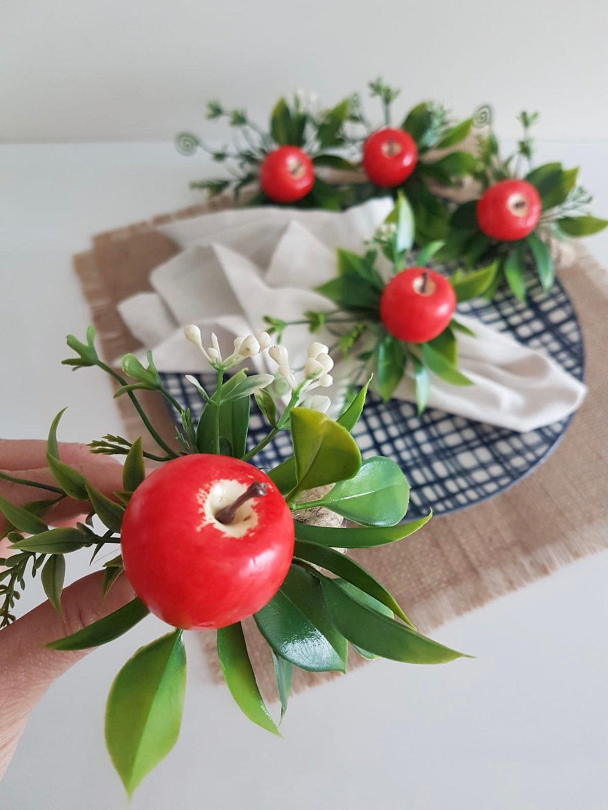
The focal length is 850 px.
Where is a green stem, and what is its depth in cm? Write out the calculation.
Position in the image: (138, 410)
Edge pixels: (101, 360), (173, 458)
Apparent size = sqrt((173 - 101)^2 + (458 - 360)^2) = 122 px
Physical size ≈ 3.2 cm
Distance = focal length * physical size / apparent size = 850 * 3.2 / 122 = 22.3 cm
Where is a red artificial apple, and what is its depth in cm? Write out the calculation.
Position in the image: (206, 541)
Edge pixels: (165, 620), (246, 463)
Apparent size = sqrt((246 - 165)^2 + (620 - 463)^2) = 177 px
Physical size ≈ 3.6 cm
Distance = focal length * physical size / apparent size = 850 * 3.6 / 177 = 17.3 cm
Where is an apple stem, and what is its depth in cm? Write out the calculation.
Position in the image: (240, 500)
Edge pixels: (217, 520), (264, 482)
Apparent size = sqrt((264 - 217)^2 + (520 - 482)^2) = 60 px
Physical size ≈ 1.2 cm
Distance = focal length * physical size / apparent size = 850 * 1.2 / 60 = 17.0 cm
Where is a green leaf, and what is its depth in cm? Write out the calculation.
Position in the image: (146, 708)
Edge pixels: (126, 791), (169, 633)
Apparent size = sqrt((169 - 126)^2 + (791 - 633)^2) = 164 px
Physical size ≈ 3.5 cm
Distance = focal length * physical size / apparent size = 850 * 3.5 / 164 = 18.1 cm
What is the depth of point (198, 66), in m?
0.492
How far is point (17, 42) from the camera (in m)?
0.422
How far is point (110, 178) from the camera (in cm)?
53.4
